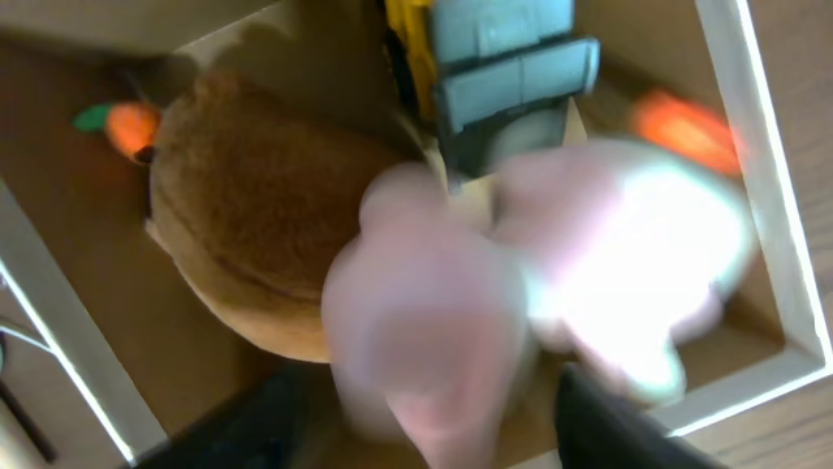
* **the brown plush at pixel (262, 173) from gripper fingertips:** 7.6 centimeters
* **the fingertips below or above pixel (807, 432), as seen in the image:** above
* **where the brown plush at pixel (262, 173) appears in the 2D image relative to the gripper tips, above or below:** above
